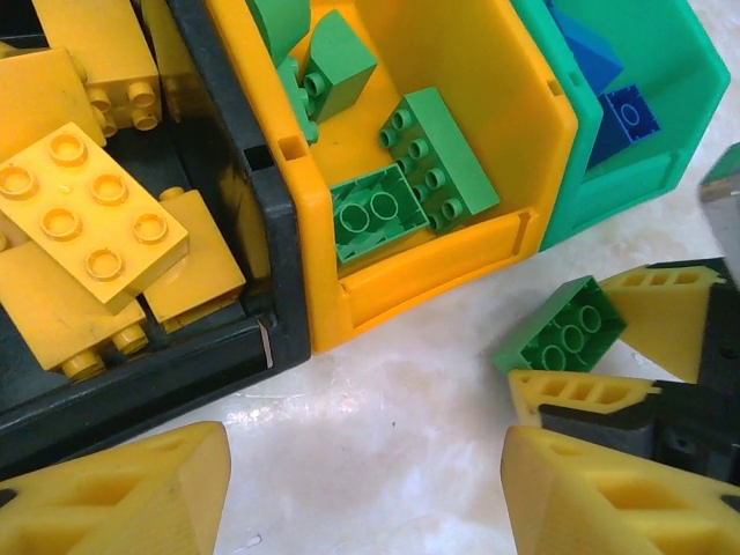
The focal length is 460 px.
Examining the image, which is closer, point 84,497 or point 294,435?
point 84,497

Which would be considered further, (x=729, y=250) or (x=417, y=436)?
(x=417, y=436)

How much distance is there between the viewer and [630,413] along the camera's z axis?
0.468ft

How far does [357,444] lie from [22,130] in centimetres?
16.4

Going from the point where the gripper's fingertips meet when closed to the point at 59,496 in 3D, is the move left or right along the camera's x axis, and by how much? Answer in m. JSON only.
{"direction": "left", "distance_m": 0.045}

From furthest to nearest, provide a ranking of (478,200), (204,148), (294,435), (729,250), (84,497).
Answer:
1. (478,200)
2. (294,435)
3. (204,148)
4. (729,250)
5. (84,497)

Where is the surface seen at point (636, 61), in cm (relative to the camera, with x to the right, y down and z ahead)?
(16.7, -13.4, 27.4)

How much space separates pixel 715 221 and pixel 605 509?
9.9 centimetres

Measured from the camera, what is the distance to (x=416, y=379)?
21.1 centimetres

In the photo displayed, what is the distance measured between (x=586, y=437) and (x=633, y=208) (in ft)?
0.677

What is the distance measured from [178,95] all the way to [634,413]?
0.184 metres

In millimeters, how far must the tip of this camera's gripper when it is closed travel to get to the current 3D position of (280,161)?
79

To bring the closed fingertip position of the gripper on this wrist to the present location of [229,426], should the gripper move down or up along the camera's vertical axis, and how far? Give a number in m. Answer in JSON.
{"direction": "down", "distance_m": 0.023}

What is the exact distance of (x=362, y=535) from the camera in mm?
185

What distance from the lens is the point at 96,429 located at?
0.126 m

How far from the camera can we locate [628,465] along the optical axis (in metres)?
0.073

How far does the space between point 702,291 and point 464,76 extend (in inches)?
5.45

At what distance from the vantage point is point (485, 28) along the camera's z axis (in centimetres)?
18.9

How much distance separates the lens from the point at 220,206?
6.30 inches

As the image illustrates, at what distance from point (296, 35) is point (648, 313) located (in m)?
0.201

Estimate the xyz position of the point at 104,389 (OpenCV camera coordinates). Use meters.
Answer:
(-0.071, 0.030, 0.124)

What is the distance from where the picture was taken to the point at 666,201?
311mm

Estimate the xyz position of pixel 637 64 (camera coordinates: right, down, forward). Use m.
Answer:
(0.168, -0.132, 0.274)

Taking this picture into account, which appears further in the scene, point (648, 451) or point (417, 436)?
point (417, 436)

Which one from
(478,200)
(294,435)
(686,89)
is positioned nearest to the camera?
(294,435)

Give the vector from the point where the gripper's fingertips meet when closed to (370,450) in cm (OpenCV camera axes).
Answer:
(0.3, 3.8, 10.2)

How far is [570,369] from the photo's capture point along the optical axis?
0.210 metres
